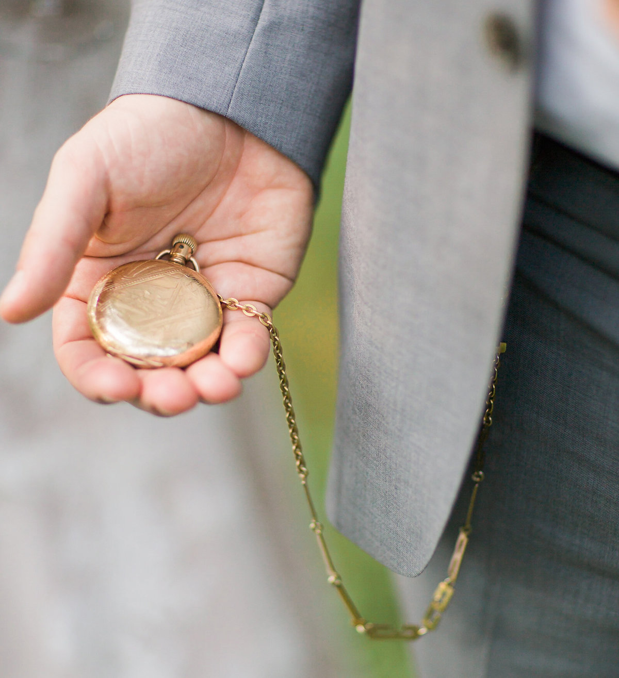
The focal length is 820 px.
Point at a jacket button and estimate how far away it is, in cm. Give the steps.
Position in the image: (503, 40)
Edges: (491, 13), (515, 70)
Size in the image = sqrt((515 - 491)**2 + (70 - 13)**2) = 62 px
Physical size ~ 1.8 cm
Distance from the camera = focal length * physical size / size in the image = 820 * 1.8 / 62 = 23.8 cm
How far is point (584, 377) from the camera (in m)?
0.313
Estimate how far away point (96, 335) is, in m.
0.337
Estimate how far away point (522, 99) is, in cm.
23.5
